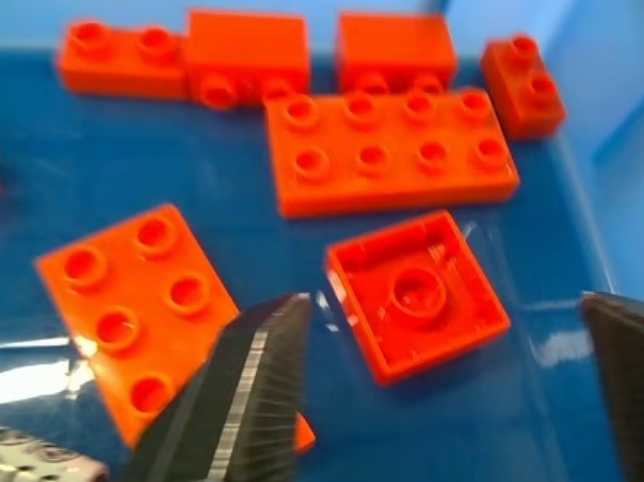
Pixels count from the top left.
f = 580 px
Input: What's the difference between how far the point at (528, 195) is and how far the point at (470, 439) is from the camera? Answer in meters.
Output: 0.037
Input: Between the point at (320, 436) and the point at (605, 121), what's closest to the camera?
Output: point at (320, 436)
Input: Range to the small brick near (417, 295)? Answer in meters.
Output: 0.134
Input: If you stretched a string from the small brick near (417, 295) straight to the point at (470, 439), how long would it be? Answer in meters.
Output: 0.035
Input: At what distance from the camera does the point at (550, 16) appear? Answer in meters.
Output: 0.167
